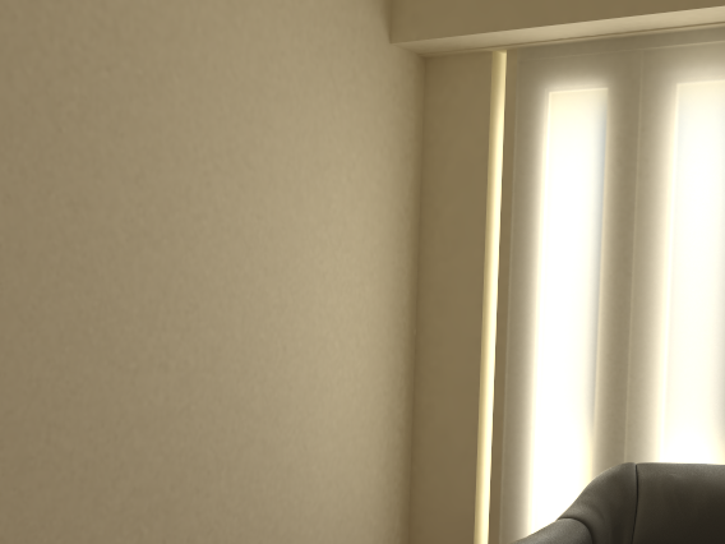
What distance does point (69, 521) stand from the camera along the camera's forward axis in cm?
356

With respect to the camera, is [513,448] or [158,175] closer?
[158,175]

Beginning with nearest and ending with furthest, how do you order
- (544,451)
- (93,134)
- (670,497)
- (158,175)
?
(93,134) → (158,175) → (670,497) → (544,451)

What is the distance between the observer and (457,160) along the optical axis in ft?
17.0

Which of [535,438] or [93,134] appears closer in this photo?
[93,134]

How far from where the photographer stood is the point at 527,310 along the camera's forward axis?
16.2 ft

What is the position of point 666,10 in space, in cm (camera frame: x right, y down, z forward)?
(115, -98, 434)

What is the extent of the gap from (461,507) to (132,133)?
2361mm

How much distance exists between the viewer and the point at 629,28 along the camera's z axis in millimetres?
4621

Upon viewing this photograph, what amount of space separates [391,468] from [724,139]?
2015mm

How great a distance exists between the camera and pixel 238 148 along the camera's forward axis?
4213mm

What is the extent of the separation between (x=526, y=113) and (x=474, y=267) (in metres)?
0.72

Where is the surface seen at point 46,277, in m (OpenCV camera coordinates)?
(-0.97, 0.02, 3.48)

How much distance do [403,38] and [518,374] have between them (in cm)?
155

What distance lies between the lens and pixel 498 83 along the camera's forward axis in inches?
203

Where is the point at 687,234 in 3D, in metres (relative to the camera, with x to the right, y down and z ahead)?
(1.30, -0.15, 4.55)

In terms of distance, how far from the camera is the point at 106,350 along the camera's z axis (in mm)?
3685

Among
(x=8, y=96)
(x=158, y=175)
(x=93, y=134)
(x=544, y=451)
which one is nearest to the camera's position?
(x=8, y=96)

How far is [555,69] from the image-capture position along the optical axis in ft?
16.1

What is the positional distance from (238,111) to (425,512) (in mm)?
2115

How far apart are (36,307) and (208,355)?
2.64 feet

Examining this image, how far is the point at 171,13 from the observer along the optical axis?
392 centimetres

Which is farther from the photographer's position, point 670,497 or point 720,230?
point 720,230
